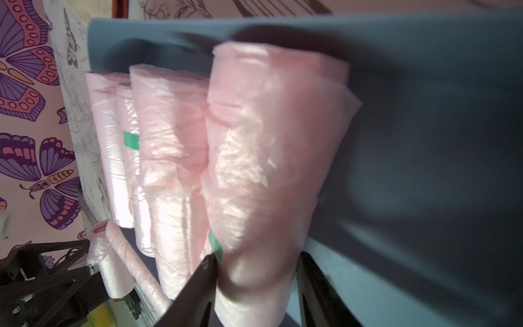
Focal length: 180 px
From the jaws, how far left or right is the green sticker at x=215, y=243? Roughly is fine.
2 cm to the left.
